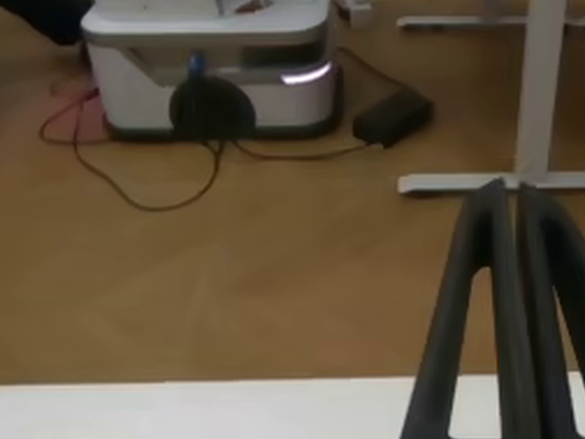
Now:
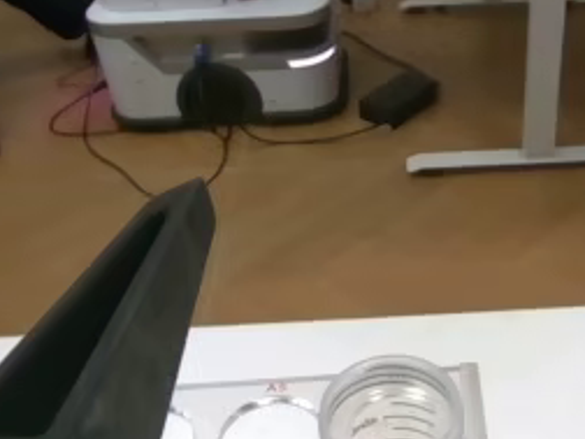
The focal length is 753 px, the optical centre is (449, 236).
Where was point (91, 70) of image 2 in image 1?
[84, 78]
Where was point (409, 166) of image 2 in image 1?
[400, 186]
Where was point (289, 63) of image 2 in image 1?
[283, 79]
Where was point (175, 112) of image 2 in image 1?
[167, 124]
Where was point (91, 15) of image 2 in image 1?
[86, 23]
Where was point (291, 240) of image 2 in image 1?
[279, 258]
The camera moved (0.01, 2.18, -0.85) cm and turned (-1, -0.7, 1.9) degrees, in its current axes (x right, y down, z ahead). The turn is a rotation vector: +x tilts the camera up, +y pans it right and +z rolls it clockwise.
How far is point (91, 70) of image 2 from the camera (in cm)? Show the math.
In image 1: (84, 78)
Lens distortion: small
Without the rotation = (84, 78) rotated by (1, 0.7, -1.9) degrees = (89, 77)
Shift in y = 77 - 70 = 7 px, too small to triangulate
Depth by eye: about 215.1 cm
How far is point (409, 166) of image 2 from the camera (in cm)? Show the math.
In image 1: (400, 186)
Lens distortion: small
Without the rotation = (400, 186) rotated by (1, 0.7, -1.9) degrees = (407, 174)
Shift in y = 174 - 166 = 8 px, too small to triangulate
Depth by eye: about 169.8 cm
